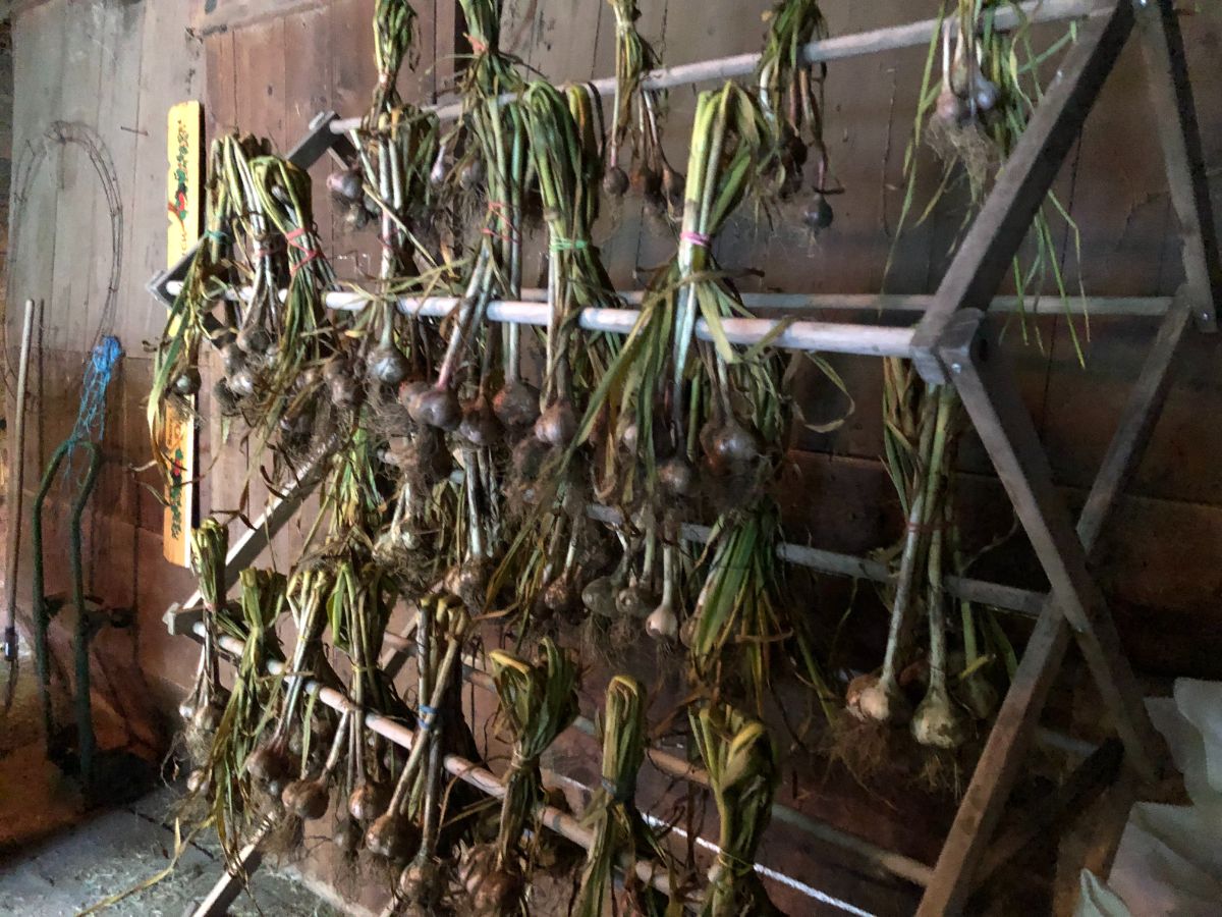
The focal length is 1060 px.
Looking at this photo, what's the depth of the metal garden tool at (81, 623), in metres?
Roughly 2.72 metres

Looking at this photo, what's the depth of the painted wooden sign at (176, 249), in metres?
Roughly 2.60 metres

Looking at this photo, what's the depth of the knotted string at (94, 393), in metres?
Roughly 2.93 metres

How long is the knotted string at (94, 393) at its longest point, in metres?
Roughly 0.38 metres

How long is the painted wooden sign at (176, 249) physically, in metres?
Roughly 1.13 metres

